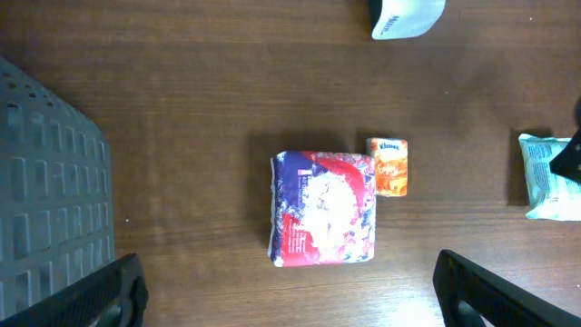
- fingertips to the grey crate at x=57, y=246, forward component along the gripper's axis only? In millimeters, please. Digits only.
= 105
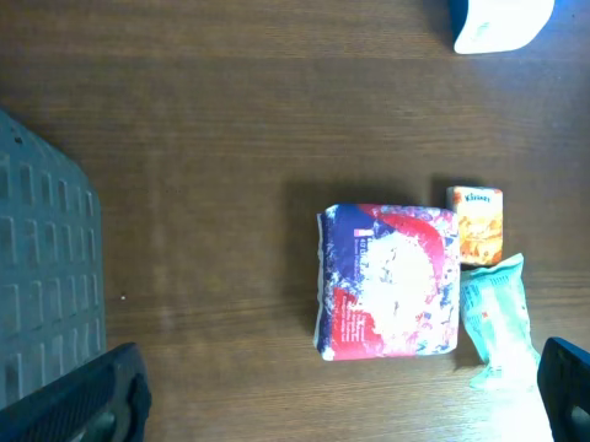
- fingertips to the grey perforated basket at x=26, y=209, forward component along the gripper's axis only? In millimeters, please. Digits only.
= 157
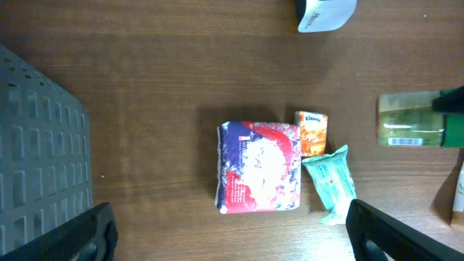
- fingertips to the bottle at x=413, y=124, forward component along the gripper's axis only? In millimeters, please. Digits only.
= 155
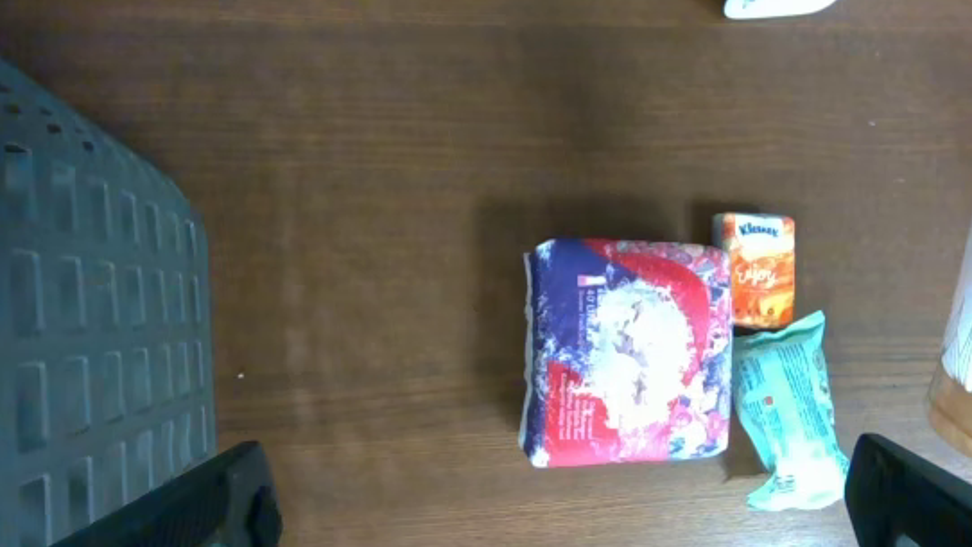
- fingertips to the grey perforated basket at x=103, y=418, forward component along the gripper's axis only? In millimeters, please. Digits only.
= 111
